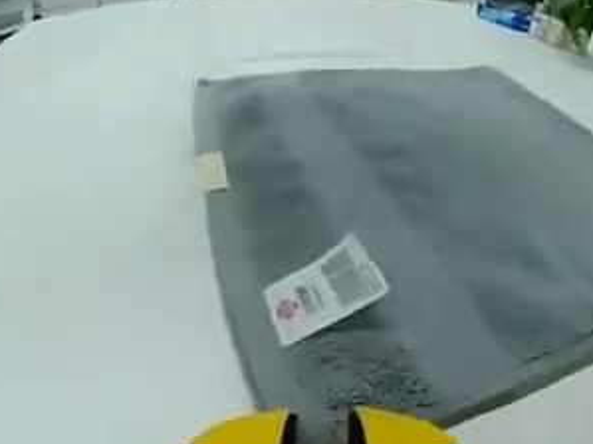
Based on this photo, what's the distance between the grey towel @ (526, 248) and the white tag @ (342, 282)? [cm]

roughly 12.3 cm

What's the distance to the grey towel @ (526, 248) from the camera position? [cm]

roughly 23.3 cm

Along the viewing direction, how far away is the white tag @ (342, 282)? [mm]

roughly 179 mm

